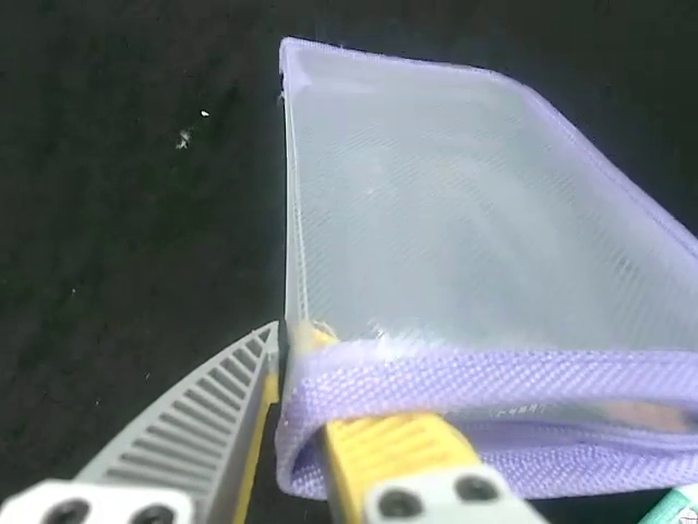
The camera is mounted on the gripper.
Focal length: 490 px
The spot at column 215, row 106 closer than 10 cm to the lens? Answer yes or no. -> No.
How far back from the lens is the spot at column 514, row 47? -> 28.8 cm.
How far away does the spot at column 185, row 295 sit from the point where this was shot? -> 26.2 cm.
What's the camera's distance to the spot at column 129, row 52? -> 27.0 cm.
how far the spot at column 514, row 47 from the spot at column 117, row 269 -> 25.5 cm.
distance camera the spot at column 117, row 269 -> 26.1 cm.
